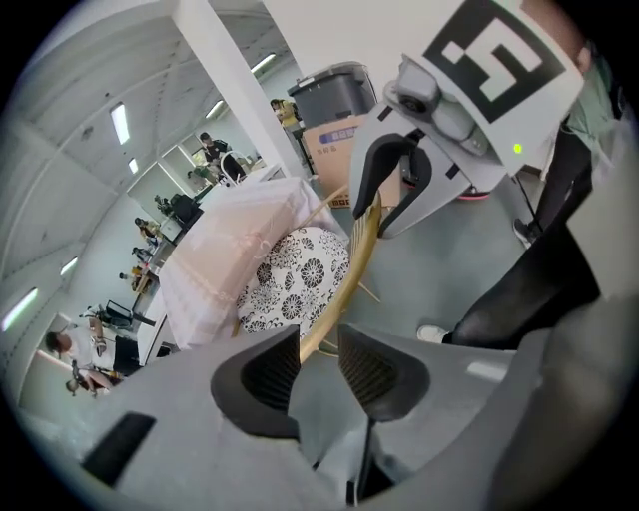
Question: i need the depth for the spot at 298,160
In millimetres, please. A rough figure will do. Answer in JSON.
Answer: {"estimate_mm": 1377}

Question: What's the depth to the spot at 262,206? In millimetres, please. A rough figure will do. Answer in JSON.
Answer: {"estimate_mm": 456}

Question: What's the distance to the spot at 410,170 from the camera position? In millimetres, please. A rough figure will do. Answer in JSON.
Answer: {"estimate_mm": 1003}

Question: The spot at 220,129 from the spot at 386,304, distance? In millimetres, please. A rough figure will do. Answer in JSON.
Answer: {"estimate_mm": 5991}

Question: Quick one: the spot at 180,222 or the spot at 386,304, which is farther out from the camera? Answer in JSON.
Answer: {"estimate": "spot at 180,222"}

Question: How far are the spot at 340,391 and the spot at 298,160 from each other? In millimetres, please. A rough figure will do. Answer in JSON.
Answer: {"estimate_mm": 1828}

Question: From the spot at 410,170, how far is the spot at 262,206? In millimetres, please. A rough figure will do. Answer in JSON.
Answer: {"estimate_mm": 1173}

